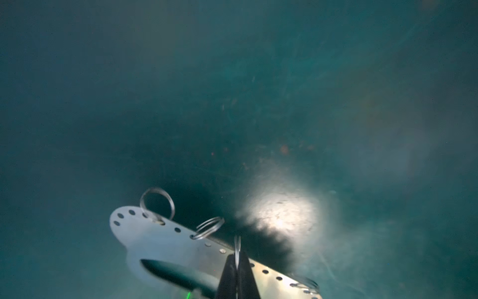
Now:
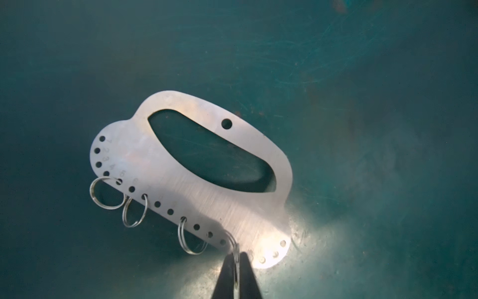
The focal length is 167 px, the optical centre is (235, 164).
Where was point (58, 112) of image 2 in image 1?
[111, 151]
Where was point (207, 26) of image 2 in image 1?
[257, 45]
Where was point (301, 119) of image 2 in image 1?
[356, 155]
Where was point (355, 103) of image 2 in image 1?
[427, 134]
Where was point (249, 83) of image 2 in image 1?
[301, 113]
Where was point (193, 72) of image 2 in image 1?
[239, 103]
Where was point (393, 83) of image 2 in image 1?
out of view
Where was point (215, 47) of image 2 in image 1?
[265, 71]
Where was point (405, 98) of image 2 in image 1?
out of view
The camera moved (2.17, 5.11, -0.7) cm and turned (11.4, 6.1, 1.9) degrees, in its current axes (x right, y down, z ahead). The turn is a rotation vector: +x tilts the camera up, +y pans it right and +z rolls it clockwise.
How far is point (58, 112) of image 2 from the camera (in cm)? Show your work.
In image 1: (111, 151)
Lens distortion: small
Without the rotation = (111, 151) rotated by (-11.4, -6.1, -1.9) degrees = (80, 190)
Shift in y = 190 - 112 = 78 px
Pixels from centre = 190 - 164 = 26 px
Depth = (focal length * move down - pixels from centre * move ahead) / shift = (167 * 5.11 - 26 * (-0.7)) / 78 = (853.37 - (-18.2)) / 78 = 871.57 / 78 = 11.2 cm
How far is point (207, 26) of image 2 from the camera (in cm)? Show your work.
In image 1: (257, 45)
Lens distortion: small, but non-square pixels can throw off triangulation
Estimated depth ~ 13.2 cm
